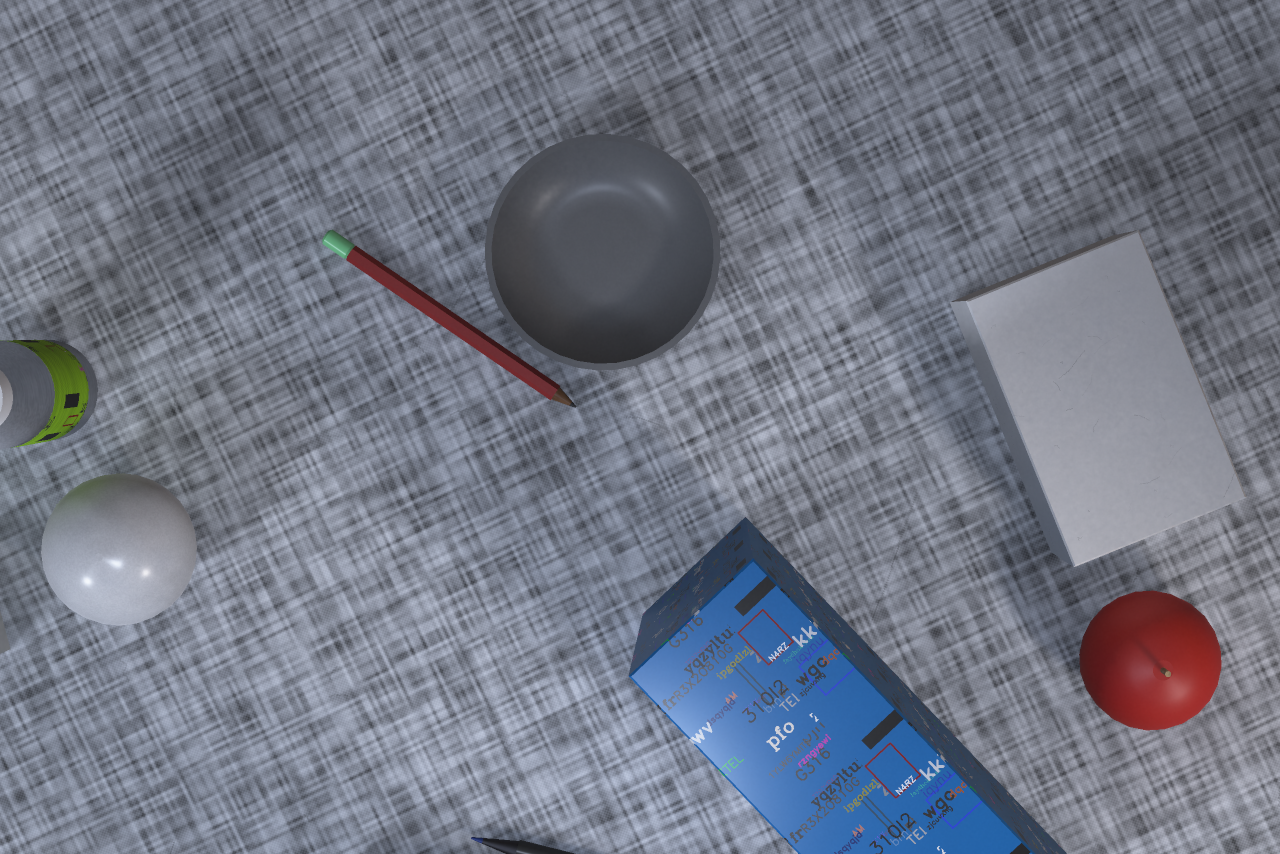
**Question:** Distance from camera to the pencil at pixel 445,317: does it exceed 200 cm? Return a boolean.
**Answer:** false

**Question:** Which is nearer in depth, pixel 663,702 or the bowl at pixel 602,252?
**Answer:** pixel 663,702

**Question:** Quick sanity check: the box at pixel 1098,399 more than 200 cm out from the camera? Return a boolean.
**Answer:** false

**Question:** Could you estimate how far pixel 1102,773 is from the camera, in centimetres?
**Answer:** 99

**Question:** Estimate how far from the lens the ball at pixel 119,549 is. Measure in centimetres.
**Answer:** 94

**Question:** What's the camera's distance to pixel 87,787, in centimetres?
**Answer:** 101

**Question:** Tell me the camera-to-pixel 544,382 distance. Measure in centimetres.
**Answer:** 99

